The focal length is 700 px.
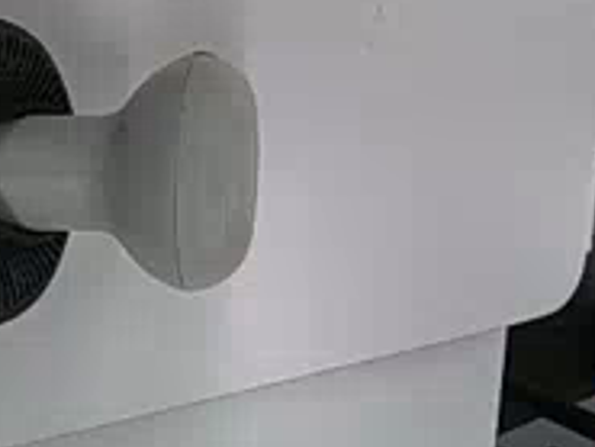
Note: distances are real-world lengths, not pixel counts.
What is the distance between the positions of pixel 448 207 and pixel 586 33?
0.158m

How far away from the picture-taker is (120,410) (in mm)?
290

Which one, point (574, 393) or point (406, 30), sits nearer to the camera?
point (406, 30)

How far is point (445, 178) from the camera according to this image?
15.08 inches

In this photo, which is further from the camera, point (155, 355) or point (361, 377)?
point (361, 377)

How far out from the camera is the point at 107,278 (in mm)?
274

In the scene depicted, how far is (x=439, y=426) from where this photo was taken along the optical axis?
49.2 cm

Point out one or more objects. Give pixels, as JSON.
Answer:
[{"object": "scanner", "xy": [191, 172]}]

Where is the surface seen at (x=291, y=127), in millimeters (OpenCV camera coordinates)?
(-3, -44, 312)

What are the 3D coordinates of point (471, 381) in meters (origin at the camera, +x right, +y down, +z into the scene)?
(0.122, 0.110, 0.506)

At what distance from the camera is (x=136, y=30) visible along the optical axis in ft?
0.848

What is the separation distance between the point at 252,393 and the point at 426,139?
0.164 meters

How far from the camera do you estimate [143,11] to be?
0.849ft

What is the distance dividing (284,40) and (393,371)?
0.241 m

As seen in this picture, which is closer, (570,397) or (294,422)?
(294,422)

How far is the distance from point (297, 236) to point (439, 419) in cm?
22.9

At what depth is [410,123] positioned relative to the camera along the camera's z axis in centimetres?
35.7

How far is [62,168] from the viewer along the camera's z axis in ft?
0.620
